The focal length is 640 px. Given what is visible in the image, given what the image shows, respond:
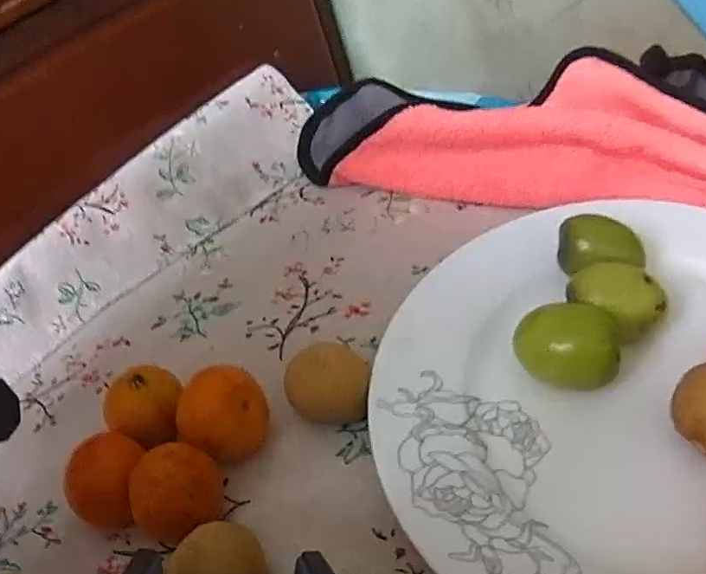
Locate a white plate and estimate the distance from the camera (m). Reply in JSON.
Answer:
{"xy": [491, 491], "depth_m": 0.176}

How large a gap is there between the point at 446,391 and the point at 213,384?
0.253 ft

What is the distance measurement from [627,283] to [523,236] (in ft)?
0.21

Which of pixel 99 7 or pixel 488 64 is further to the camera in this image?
pixel 488 64

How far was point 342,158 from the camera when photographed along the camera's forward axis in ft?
1.09

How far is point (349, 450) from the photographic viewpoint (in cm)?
20.9

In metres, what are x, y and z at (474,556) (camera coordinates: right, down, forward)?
(0.034, 0.068, 0.156)

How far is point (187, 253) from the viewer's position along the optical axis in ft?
1.10

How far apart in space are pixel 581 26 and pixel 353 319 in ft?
0.79

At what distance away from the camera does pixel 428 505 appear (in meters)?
0.17

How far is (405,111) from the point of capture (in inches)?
12.04

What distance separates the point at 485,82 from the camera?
1.395 feet

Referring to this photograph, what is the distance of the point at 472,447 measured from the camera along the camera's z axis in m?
0.19

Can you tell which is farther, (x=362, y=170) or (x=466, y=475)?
(x=362, y=170)

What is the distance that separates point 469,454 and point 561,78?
0.23 meters

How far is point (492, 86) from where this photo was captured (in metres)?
0.42

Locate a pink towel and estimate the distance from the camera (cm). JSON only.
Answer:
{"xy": [578, 145], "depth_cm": 29.2}

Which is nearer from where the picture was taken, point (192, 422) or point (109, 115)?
point (192, 422)

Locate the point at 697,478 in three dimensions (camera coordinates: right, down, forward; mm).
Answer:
(108, 51, 170)
